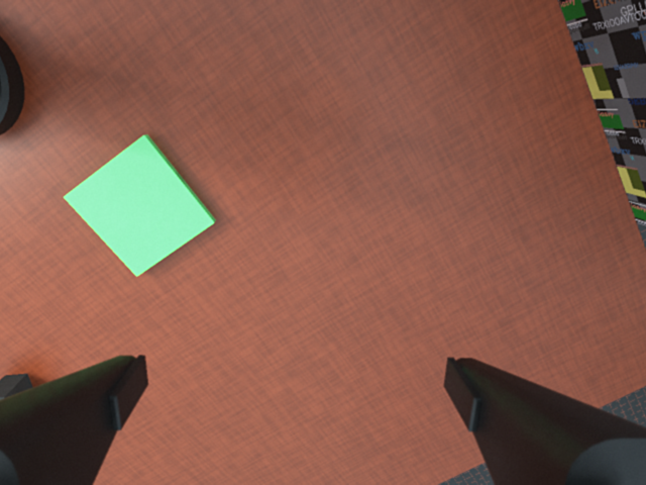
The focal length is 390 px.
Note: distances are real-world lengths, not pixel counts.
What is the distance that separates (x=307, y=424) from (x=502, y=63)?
37.5 cm

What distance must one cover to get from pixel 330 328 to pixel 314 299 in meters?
0.035

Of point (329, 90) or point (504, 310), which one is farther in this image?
point (504, 310)

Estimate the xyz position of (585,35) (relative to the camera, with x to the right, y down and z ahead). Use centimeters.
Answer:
(33.5, -26.4, 50.9)

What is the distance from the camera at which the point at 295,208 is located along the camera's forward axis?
32.5 centimetres

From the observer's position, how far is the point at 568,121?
0.318 m

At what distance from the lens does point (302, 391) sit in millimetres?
388

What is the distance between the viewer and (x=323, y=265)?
1.128 ft

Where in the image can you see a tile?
(140, 206)

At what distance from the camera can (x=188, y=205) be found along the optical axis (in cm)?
30.9

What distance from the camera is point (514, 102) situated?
31.0cm

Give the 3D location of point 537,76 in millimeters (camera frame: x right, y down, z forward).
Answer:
(165, -128, 305)

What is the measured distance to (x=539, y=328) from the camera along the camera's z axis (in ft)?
1.258

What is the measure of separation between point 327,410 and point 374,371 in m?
0.067

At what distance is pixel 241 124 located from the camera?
0.981 ft

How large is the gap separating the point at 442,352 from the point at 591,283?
15.1 cm
